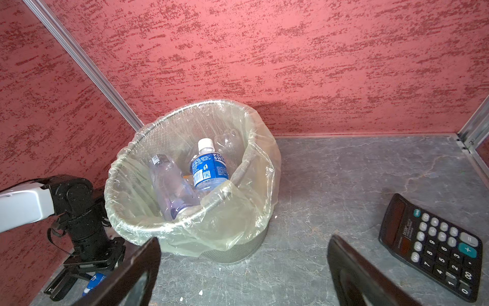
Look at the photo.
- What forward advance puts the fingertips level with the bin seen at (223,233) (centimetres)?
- 8.8 centimetres.
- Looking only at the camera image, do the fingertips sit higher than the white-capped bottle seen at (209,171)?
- No.
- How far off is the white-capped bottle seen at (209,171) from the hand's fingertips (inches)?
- 8.3 inches away.
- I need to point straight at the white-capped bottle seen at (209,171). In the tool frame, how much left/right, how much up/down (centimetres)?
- Shift 5.7 centimetres to the left and 7.6 centimetres down.
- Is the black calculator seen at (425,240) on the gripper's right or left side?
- Right, judging by the image.
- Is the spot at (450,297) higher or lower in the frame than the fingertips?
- The spot at (450,297) is lower in the frame.
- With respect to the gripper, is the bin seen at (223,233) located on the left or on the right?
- Looks like left.
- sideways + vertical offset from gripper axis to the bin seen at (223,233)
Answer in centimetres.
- To line the gripper up with the bin seen at (223,233) in its own frame, it should move 2.5 centimetres to the left and 9.7 centimetres down.
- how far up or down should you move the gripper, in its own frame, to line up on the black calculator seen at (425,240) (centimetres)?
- In the tool frame, the vertical correction needed to align with the black calculator seen at (425,240) is 20.6 centimetres down.
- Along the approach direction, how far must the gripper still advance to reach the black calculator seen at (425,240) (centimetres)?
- Roughly 16.4 centimetres ahead of the tips.
